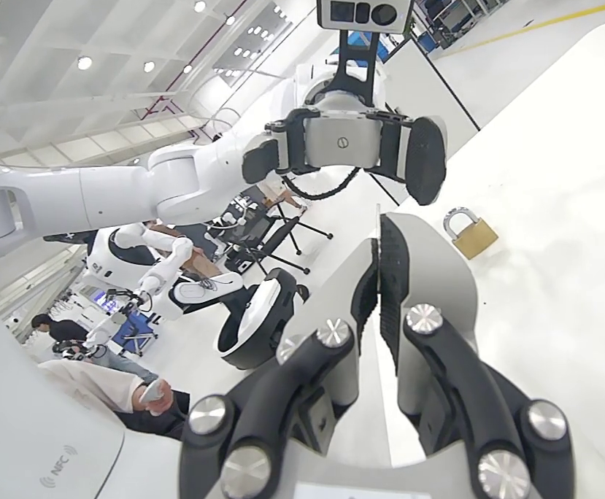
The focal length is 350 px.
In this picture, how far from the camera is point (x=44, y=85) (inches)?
177.5 inches

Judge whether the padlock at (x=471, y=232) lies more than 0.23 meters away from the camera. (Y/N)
Y

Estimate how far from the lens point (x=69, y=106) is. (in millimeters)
5079 millimeters

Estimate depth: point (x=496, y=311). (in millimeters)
301 millimeters

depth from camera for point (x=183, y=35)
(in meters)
5.733 meters

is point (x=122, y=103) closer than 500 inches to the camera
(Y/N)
Y

